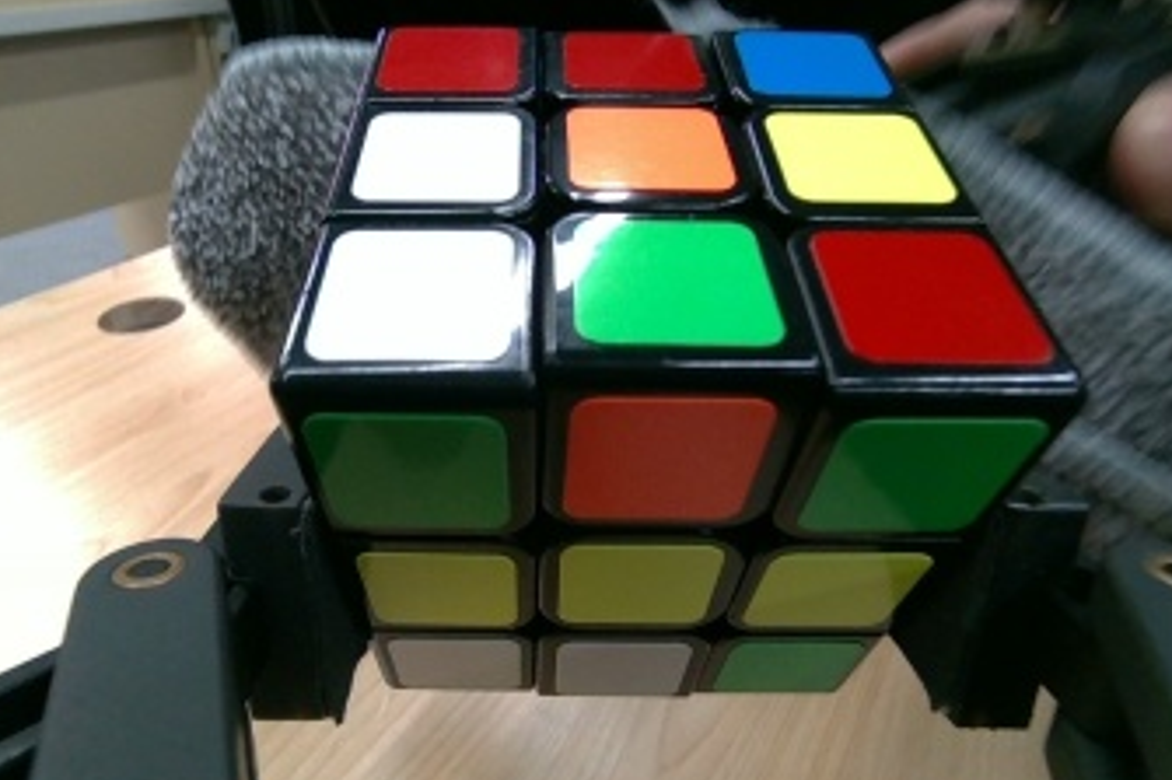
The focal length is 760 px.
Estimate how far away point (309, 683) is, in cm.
8.0
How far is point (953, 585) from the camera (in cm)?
8.0
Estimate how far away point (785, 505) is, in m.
0.072
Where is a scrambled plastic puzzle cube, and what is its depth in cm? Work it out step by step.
Location: (676, 386)
Endpoints: (281, 359), (1072, 368)
Size in the image = sqrt((1072 - 281)^2 + (368 - 359)^2) = 791 px
Actual size: about 6.3 cm
Distance = focal length * actual size / size in the image = 760 * 6.3 / 791 = 6.1 cm
